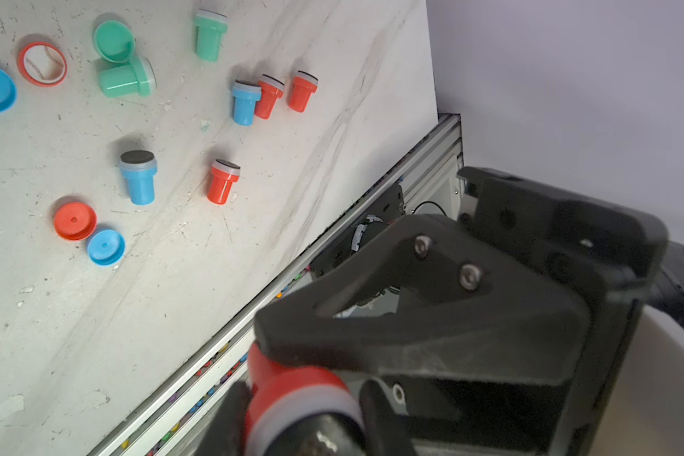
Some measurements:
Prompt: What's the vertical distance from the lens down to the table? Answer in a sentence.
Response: It's 0.304m up.

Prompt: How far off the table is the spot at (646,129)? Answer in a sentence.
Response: It's 0.264m up.

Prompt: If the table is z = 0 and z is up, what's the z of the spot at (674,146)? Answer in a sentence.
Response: It's 0.295m up.

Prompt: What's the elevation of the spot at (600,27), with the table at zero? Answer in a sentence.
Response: It's 0.203m up.

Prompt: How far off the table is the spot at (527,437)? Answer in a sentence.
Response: It's 0.286m up.

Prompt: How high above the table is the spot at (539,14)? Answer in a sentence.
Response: It's 0.132m up.

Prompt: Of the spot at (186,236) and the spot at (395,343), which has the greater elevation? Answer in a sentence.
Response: It's the spot at (395,343).

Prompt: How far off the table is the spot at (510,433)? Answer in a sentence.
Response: Its height is 0.283m.

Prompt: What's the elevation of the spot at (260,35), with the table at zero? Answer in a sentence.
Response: Its height is 0.000m.

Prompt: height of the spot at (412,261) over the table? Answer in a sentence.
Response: It's 0.244m up.

